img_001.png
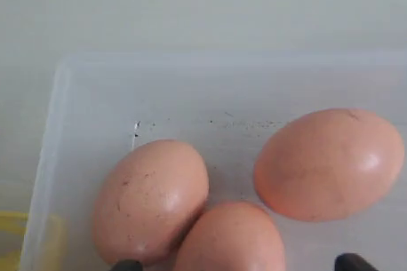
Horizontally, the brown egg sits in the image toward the right.
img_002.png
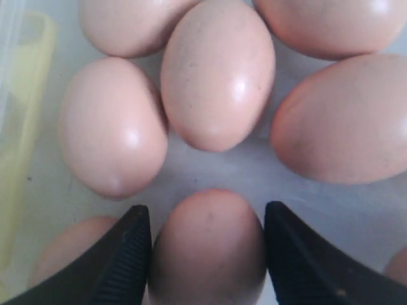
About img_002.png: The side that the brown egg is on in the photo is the left.
